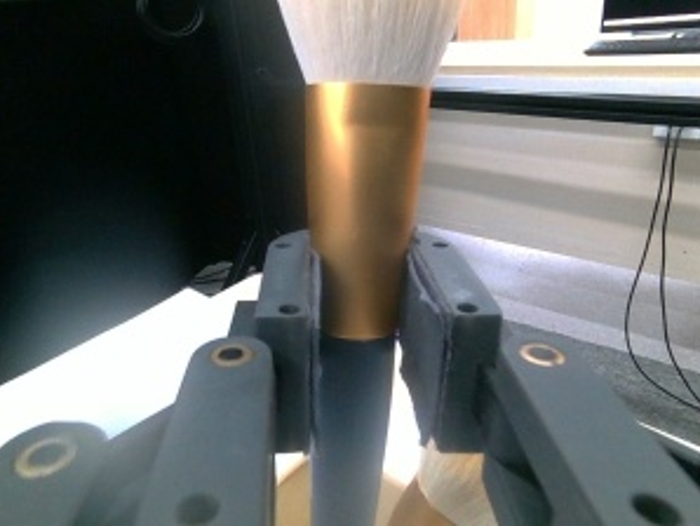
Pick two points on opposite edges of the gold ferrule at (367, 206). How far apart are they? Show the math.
True span ≈ 4.3 cm
Edges: (367, 85), (367, 339)
Apparent span = 339 − 85 = 254 px
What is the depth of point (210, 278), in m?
1.611
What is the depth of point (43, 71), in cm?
111.5
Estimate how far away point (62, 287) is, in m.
1.266
